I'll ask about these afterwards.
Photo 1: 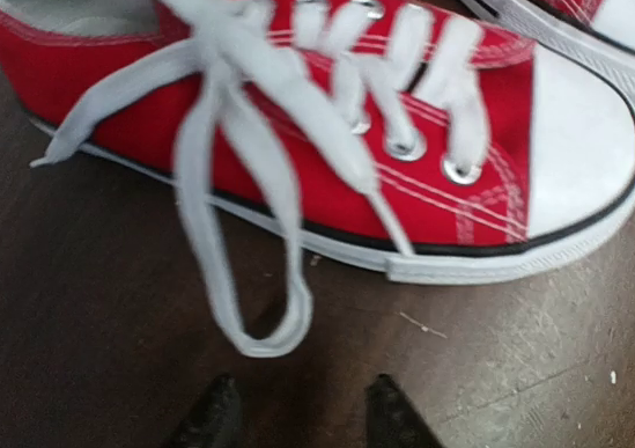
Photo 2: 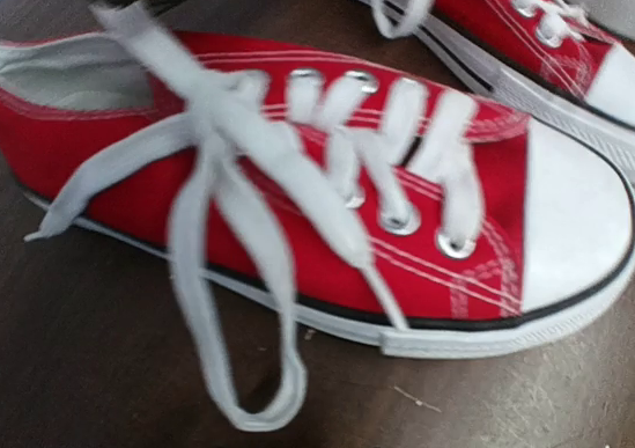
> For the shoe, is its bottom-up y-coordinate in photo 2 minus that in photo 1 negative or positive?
negative
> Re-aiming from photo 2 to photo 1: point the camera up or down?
down
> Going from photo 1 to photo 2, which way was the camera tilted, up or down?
up
